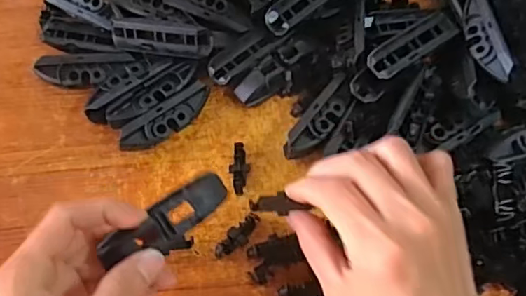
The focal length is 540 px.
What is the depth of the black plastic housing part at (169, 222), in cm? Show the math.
Opposite edges: (104, 270), (227, 187)
Physical size ~ 7.5 cm
Apparent size = sqrt((227 - 104)**2 + (270 - 187)**2) = 148 px
Depth = focal length * physical size / apparent size = 540 * 7.5 / 148 = 27.4 cm
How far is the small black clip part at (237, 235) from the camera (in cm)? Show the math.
Opposite edges: (215, 254), (259, 220)
Physical size ~ 3.5 cm
Apparent size = sqrt((259 - 215)**2 + (254 - 220)**2) = 56 px
Depth = focal length * physical size / apparent size = 540 * 3.5 / 56 = 33.8 cm
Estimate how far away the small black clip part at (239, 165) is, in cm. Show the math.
Opposite edges: (244, 144), (233, 193)
Physical size ~ 3.3 cm
Apparent size = sqrt((244 - 233)**2 + (193 - 144)**2) = 50 px
Depth = focal length * physical size / apparent size = 540 * 3.3 / 50 = 35.6 cm
